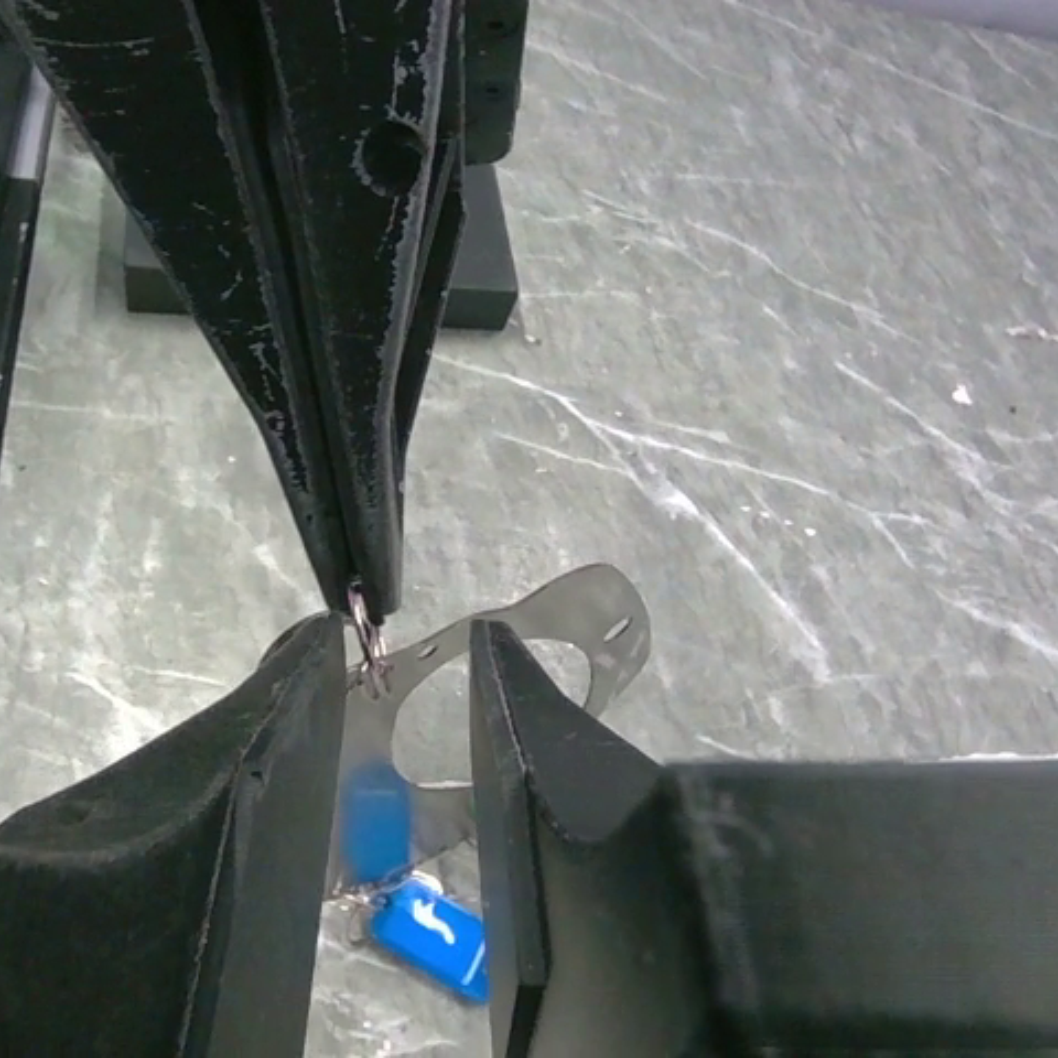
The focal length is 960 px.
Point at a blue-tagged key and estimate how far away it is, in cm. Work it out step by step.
Pixel: (424, 926)
Endpoints: (419, 971), (460, 906)
Size in the image = sqrt((460 - 419)^2 + (971 - 906)^2) = 77 px
Real size ≈ 2.2 cm
Distance from the camera = focal length * real size / size in the image = 960 * 2.2 / 77 = 27.4 cm
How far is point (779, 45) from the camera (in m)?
0.584
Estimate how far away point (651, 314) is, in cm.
44.7
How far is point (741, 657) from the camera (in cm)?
36.8
